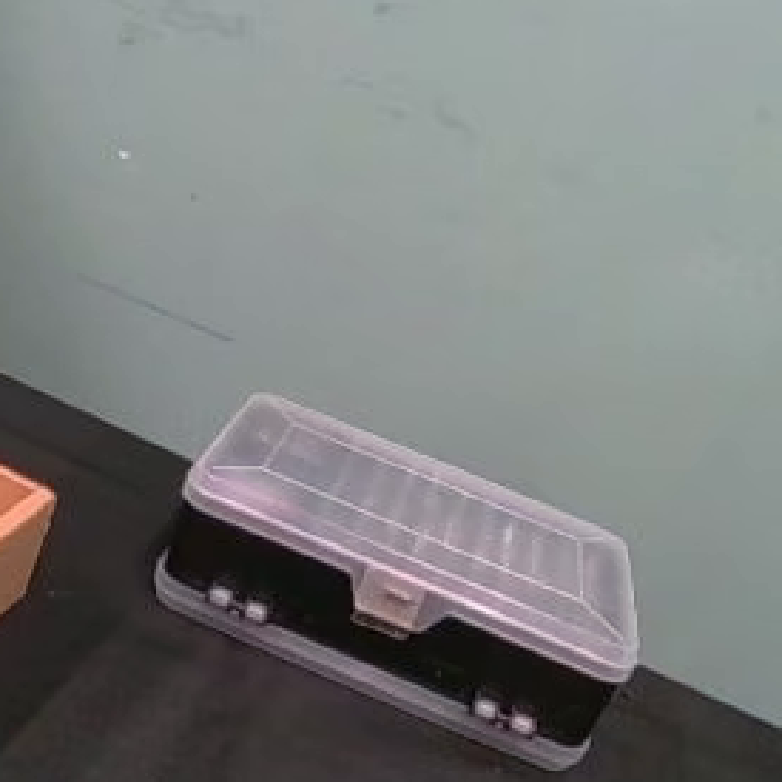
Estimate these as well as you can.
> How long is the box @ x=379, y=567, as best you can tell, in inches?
The object referred to as the box @ x=379, y=567 is roughly 5.9 in long.
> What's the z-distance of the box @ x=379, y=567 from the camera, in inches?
The camera is separated from the box @ x=379, y=567 by 13.8 in.
